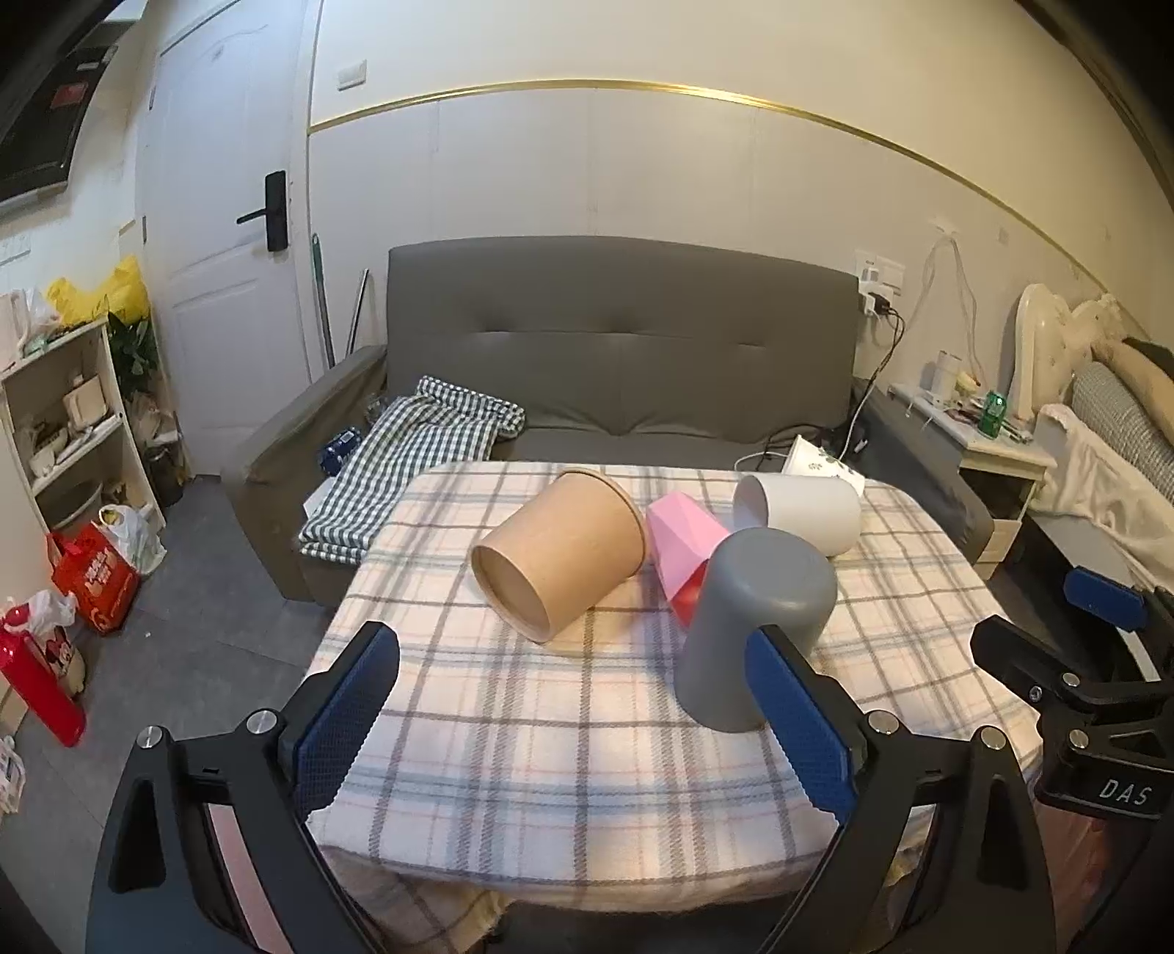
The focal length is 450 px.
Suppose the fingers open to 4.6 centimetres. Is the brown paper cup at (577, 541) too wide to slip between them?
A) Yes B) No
A

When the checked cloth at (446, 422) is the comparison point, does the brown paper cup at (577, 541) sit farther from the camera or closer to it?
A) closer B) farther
A

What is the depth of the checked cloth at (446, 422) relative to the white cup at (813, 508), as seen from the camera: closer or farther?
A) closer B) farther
B

